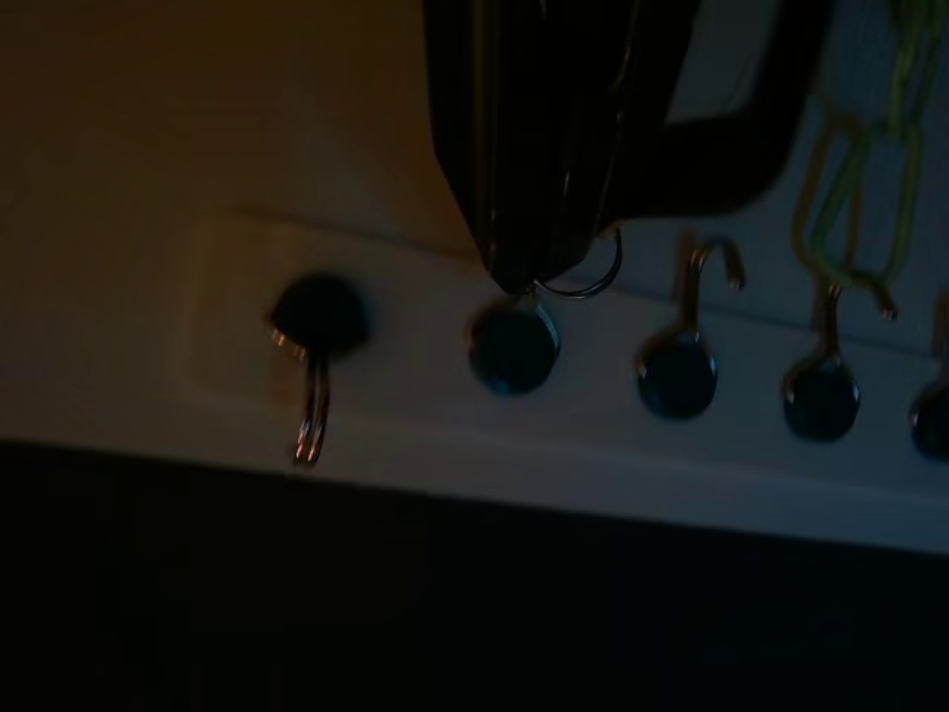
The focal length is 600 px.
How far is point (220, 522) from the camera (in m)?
0.15
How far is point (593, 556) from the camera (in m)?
0.17
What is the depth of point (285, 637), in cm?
15.7
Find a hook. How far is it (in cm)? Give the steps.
Pixel: (513, 343)
Edge pixels: (492, 305), (534, 389)
Size in the image = √((534 − 492)² + (389 − 305)²) = 94 px
Real size ≈ 2.4 cm
Distance = focal length × real size / size in the image = 600 × 2.4 / 94 = 15.3 cm
